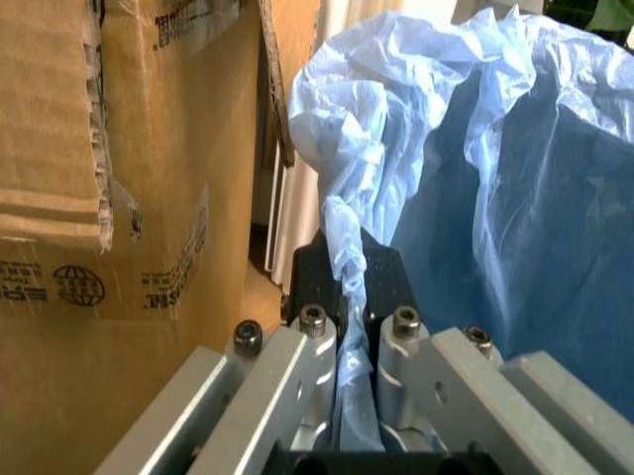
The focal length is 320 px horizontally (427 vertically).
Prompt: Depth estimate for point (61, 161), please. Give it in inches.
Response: That's 4.4 inches.

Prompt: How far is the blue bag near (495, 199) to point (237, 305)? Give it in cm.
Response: 38.6 centimetres or so.

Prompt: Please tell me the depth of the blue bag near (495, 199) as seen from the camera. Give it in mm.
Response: It's roughly 184 millimetres from the lens.

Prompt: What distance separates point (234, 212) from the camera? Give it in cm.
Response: Roughly 37.0 centimetres.

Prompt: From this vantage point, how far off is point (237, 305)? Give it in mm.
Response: About 487 millimetres from the camera.

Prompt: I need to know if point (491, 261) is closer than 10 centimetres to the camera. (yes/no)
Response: No.

